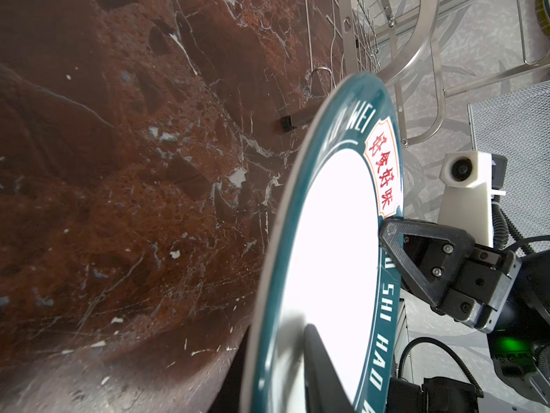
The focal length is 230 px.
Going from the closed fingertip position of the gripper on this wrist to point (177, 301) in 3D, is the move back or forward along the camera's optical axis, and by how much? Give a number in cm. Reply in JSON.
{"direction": "forward", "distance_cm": 5.5}

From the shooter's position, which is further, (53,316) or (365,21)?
(365,21)

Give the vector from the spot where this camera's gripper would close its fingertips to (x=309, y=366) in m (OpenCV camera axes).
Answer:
(0.006, -0.003, -0.023)

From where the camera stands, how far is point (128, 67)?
0.14 metres

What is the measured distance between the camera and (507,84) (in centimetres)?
51.0

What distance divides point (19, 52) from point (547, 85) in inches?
31.56

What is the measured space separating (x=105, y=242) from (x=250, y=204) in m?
0.11

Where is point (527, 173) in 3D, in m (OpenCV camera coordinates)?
(0.576, -0.069, 0.498)

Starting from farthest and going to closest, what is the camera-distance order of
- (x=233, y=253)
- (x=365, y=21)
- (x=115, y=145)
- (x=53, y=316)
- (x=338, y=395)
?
(x=365, y=21)
(x=233, y=253)
(x=115, y=145)
(x=53, y=316)
(x=338, y=395)

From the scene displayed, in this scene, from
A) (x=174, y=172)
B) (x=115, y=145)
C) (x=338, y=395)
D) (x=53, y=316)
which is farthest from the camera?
(x=174, y=172)

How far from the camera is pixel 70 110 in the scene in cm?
11.8

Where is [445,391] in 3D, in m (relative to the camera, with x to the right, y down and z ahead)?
(0.280, 0.283, 0.365)

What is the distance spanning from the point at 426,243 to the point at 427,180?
527 millimetres

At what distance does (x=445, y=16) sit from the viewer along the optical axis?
1.893ft

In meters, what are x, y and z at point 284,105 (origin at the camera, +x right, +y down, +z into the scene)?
(0.012, -0.110, 0.268)

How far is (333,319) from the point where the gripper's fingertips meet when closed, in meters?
0.05

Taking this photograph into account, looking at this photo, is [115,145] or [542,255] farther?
[542,255]

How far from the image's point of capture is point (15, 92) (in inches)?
4.08

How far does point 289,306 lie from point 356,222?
0.290 feet

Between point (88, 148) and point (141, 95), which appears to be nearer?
point (88, 148)

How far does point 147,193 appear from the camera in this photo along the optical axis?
0.14 metres

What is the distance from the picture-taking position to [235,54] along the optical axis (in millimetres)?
210

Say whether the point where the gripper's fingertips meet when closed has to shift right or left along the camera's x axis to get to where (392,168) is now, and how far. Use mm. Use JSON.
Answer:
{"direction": "right", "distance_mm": 81}

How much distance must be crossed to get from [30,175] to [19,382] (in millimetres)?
79

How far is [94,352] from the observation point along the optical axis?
0.382 feet

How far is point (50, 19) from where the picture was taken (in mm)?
114

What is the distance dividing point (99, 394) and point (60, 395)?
16mm
